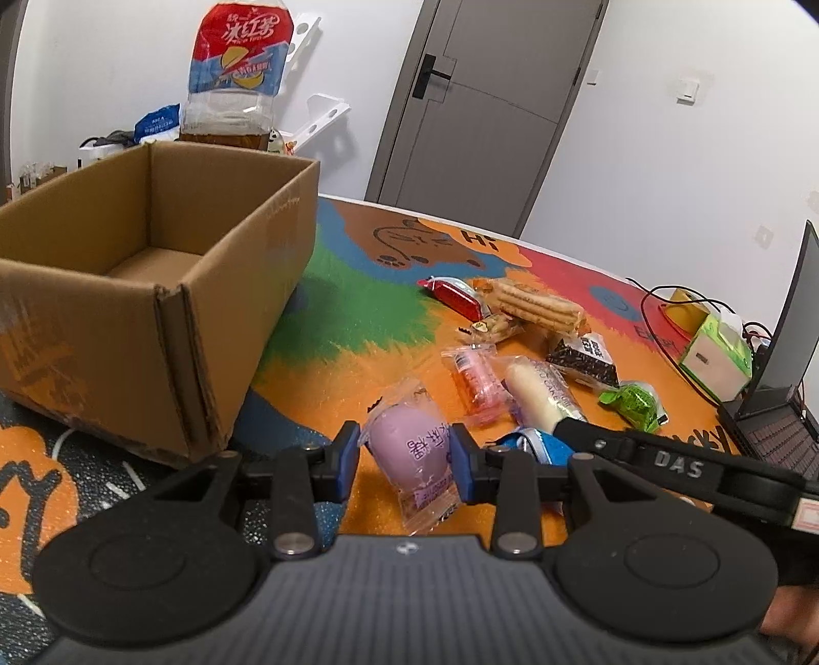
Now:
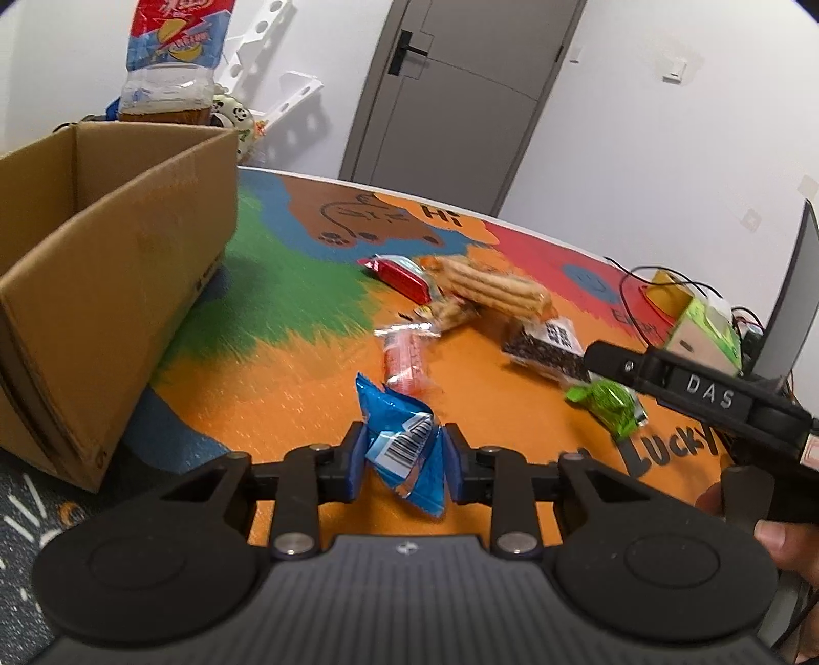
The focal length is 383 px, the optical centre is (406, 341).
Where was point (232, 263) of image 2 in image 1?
[306, 281]
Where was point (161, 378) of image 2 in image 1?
[260, 379]
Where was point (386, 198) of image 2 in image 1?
[429, 223]
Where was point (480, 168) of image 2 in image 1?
[502, 190]
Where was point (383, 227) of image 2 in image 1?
[431, 251]
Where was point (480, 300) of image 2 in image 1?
[526, 316]
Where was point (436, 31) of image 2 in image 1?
[459, 55]
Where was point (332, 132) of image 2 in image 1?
[359, 154]
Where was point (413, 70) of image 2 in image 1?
[437, 94]
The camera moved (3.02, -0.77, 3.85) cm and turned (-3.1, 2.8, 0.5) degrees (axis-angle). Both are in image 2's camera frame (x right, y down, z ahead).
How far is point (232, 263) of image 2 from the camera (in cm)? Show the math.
Same point in image 1: (306, 281)
Lens distortion: too large to triangulate
Estimated depth ≈ 25.6 cm
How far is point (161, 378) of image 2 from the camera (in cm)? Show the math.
Same point in image 1: (260, 379)
Lens distortion: too large to triangulate
Estimated depth ≈ 16.5 cm
